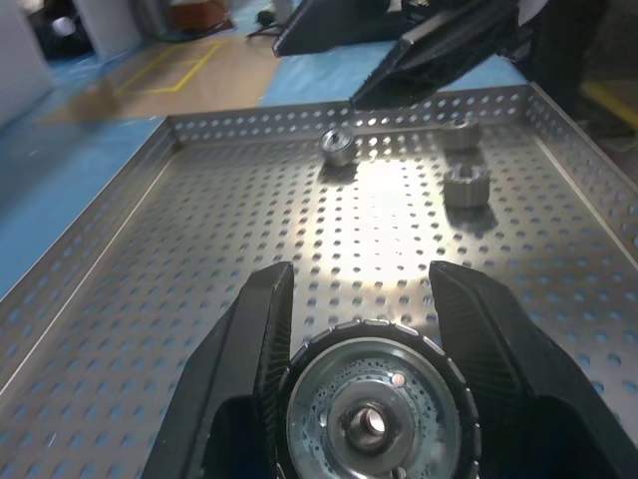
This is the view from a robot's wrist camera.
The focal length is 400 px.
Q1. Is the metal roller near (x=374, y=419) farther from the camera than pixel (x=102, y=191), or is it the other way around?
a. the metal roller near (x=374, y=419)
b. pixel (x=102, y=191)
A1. b

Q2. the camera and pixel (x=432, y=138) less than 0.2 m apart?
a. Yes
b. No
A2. b

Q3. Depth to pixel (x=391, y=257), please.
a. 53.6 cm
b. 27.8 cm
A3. b

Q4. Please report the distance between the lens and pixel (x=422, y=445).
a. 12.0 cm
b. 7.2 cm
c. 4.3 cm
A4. b

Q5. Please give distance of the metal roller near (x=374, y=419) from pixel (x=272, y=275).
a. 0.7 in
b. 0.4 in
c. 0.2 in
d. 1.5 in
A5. d

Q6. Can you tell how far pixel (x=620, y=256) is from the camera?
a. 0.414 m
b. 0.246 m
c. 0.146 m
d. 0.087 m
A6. b

